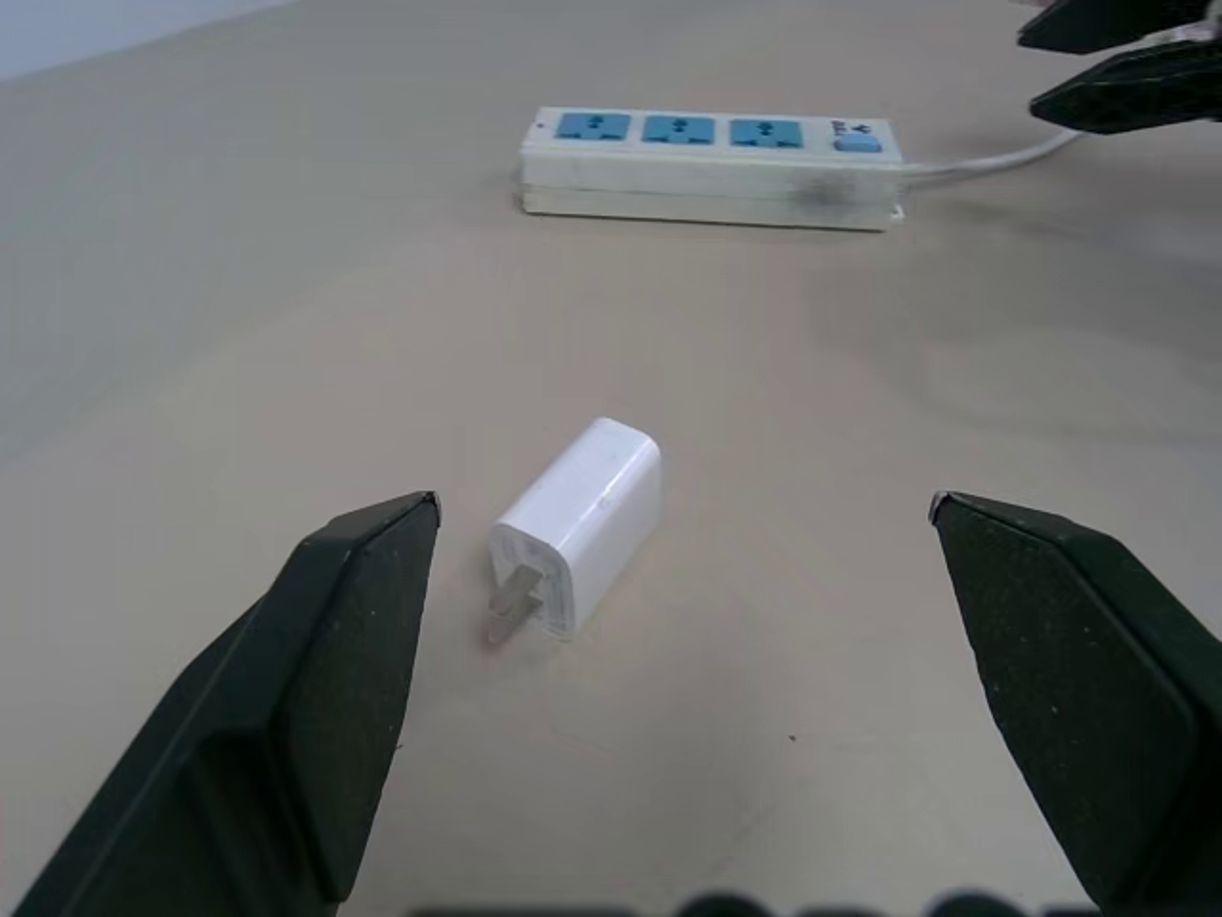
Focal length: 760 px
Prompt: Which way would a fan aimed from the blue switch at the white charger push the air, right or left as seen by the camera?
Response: Left

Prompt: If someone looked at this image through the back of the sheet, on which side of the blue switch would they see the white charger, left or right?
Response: Right

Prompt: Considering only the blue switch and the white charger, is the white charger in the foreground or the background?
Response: The foreground

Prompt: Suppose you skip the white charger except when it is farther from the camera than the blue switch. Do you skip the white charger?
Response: Yes

